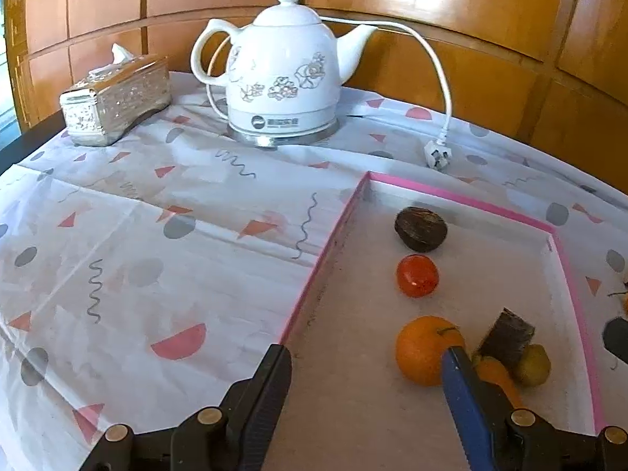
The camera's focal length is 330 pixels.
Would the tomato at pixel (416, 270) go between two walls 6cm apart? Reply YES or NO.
YES
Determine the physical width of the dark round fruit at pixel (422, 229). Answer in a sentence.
My estimate is 4.0cm.
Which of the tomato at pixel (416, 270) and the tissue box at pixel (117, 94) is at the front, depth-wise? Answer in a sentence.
The tomato is in front.
